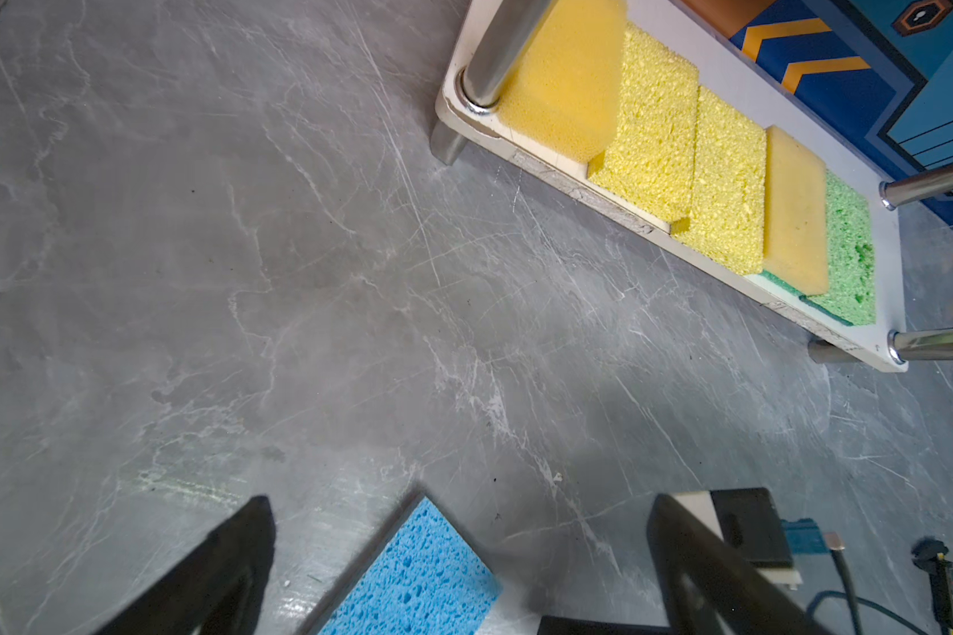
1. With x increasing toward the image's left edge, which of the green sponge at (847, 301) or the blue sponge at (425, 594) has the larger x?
the blue sponge
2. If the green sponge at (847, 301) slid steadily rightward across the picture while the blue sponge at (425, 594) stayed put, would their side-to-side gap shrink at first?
no
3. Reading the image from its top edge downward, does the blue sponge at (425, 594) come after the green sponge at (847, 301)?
yes
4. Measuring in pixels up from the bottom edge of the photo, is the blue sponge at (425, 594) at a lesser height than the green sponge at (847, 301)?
yes
